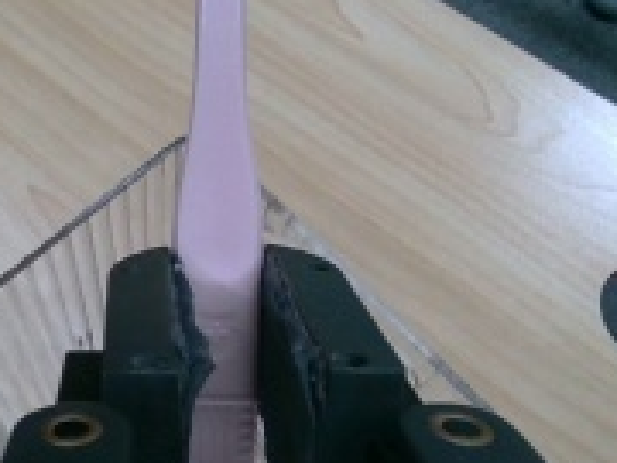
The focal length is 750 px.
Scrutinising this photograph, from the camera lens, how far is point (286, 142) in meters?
0.34

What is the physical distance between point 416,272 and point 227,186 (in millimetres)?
225

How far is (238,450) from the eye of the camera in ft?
0.32

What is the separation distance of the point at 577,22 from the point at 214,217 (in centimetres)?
132.4

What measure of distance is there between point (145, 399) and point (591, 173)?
0.32 metres

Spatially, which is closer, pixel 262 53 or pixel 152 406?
pixel 152 406

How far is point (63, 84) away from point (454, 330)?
19.8cm

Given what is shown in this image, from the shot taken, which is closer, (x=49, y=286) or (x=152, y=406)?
(x=152, y=406)

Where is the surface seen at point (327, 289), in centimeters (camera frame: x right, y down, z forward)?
(0.2, 0.7, 9.2)

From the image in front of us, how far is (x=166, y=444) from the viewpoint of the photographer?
0.241ft

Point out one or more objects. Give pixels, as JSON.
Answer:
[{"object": "pink toothbrush", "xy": [221, 114]}]

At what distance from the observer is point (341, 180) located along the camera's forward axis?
0.33 m

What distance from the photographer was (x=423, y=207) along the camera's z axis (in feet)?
1.09

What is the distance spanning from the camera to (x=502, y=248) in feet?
1.08

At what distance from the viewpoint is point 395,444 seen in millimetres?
74

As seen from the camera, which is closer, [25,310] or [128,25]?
[25,310]

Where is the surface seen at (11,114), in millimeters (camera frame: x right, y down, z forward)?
(-131, -53, 316)

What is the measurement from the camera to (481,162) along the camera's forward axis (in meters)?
0.35
